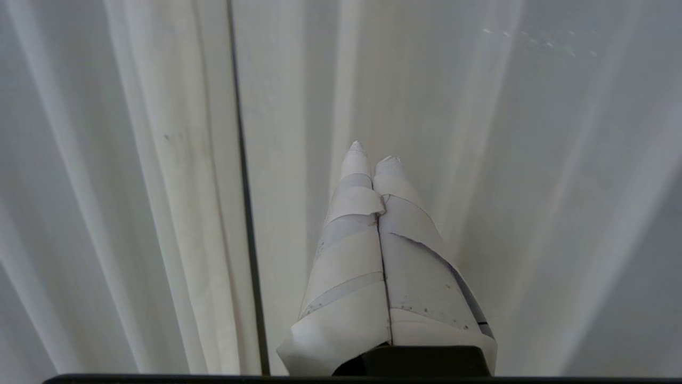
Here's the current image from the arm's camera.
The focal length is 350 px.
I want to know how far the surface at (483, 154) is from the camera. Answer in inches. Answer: 18.5 inches
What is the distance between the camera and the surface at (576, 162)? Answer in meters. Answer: 0.470 meters
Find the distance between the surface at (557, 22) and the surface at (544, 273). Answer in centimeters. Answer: 38.0 centimeters
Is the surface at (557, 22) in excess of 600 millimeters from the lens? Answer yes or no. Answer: no
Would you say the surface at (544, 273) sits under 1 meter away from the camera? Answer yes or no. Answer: yes
